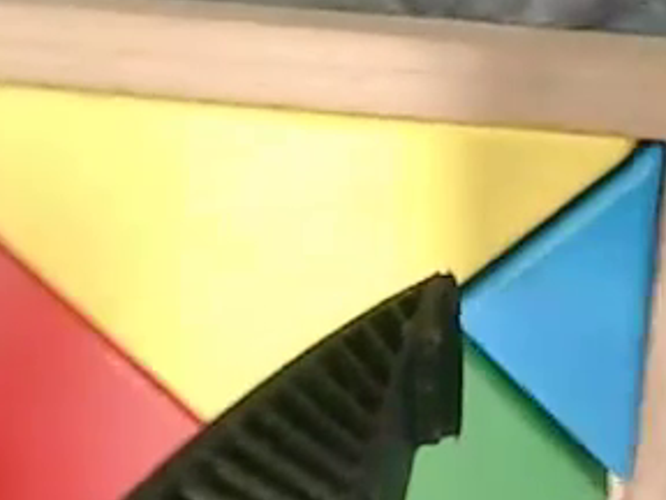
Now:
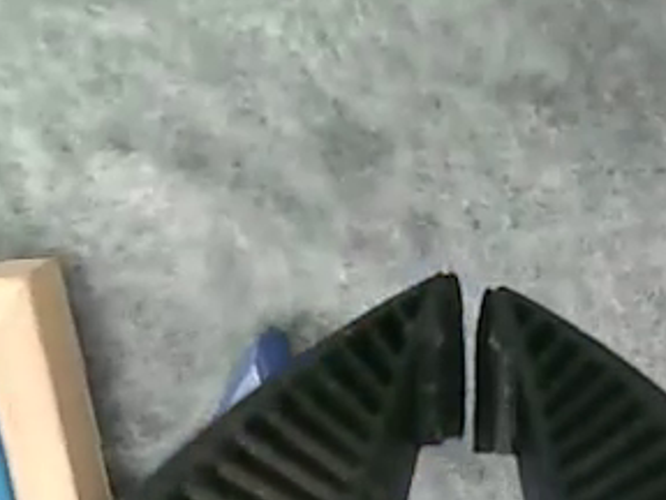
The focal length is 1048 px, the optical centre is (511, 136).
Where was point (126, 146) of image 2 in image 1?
out of view
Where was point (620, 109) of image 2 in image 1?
out of view
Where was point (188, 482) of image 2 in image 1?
on the gripper
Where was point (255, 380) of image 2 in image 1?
out of view
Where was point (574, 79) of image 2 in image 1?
out of view
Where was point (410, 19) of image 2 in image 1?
out of view
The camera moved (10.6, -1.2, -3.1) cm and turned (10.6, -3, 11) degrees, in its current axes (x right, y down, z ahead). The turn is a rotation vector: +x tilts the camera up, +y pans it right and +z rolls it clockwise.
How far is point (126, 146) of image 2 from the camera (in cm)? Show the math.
Match in image 1: out of view, so can't triangulate
Depth ≈ 15.9 cm
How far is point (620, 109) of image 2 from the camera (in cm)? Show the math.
Match in image 1: out of view, so can't triangulate
Depth ≈ 15.1 cm
